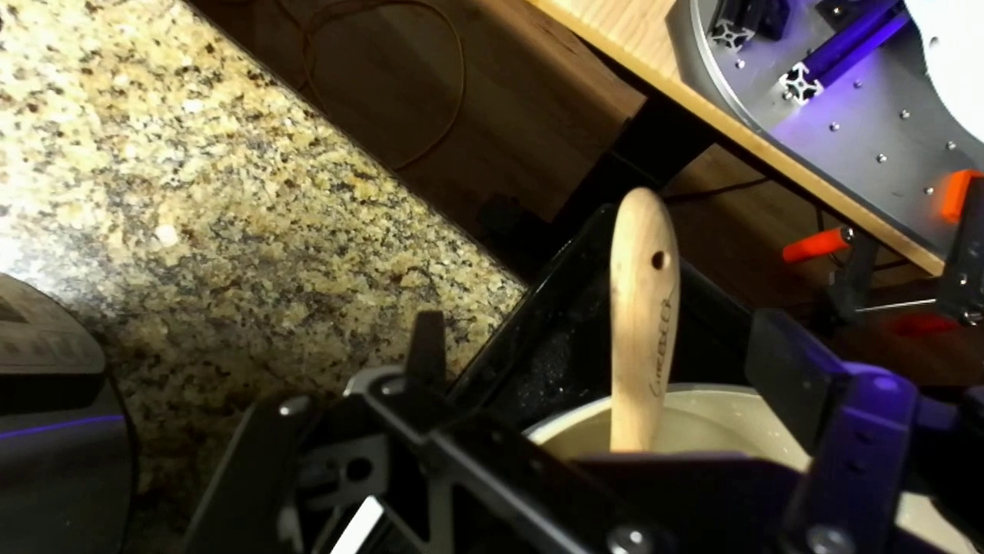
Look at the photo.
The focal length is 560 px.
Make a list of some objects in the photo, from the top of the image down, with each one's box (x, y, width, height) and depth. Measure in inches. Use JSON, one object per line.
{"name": "wooden spoon", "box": [610, 188, 70, 263], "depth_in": 7.2}
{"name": "black kitchen appliance", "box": [0, 274, 135, 280], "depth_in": 11.5}
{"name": "white pot", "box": [527, 384, 449, 170], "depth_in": 12.0}

